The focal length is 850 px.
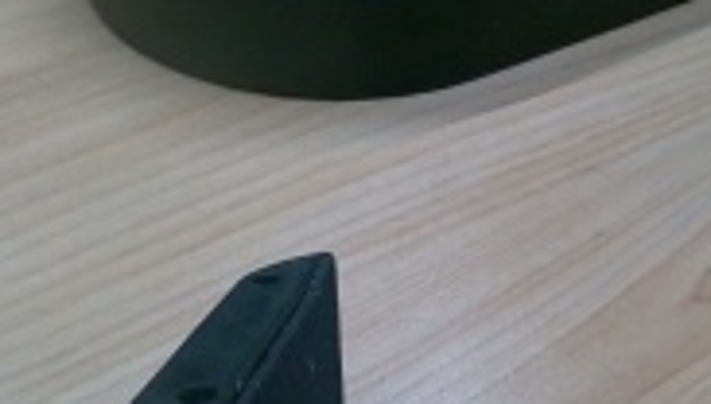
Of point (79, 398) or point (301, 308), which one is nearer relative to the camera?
point (301, 308)

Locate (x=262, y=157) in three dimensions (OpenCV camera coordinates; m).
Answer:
(-0.021, -0.010, 0.211)

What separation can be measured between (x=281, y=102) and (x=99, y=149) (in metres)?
0.046

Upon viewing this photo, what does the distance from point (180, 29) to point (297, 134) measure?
0.040m

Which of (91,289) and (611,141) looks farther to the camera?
(611,141)

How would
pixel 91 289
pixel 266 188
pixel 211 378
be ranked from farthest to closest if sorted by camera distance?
pixel 266 188, pixel 91 289, pixel 211 378

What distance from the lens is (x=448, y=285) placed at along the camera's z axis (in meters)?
0.179

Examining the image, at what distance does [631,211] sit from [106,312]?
0.118 metres

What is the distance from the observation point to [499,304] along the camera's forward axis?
0.573 ft

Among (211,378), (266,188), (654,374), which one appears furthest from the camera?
(266,188)

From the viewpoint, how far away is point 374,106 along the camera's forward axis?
0.227 meters

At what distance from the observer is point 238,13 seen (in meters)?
0.216

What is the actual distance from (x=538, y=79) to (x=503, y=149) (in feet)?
0.116

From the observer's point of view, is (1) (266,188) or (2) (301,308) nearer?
(2) (301,308)

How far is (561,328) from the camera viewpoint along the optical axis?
0.170 metres

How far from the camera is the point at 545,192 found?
201 mm

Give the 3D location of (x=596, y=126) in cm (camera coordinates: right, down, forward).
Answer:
(6.5, -2.1, 22.2)

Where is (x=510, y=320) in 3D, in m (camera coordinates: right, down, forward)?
(0.032, 0.025, 0.171)

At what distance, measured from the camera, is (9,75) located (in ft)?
0.773

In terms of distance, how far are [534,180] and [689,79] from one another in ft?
0.235

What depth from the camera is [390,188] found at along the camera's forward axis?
203mm

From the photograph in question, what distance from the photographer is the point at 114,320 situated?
17.4 cm

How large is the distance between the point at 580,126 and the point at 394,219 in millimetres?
63
